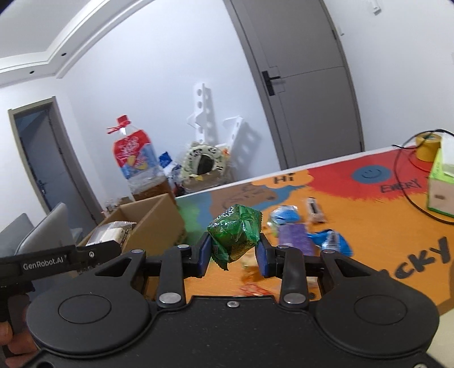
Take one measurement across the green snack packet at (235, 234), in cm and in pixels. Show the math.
Physical size ~ 3.1 cm
Edges: (219, 215), (249, 250)
Size in the image = sqrt((249 - 219)**2 + (250 - 215)**2) = 46 px
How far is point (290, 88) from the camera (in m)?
1.688
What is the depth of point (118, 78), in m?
1.863
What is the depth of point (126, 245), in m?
0.258
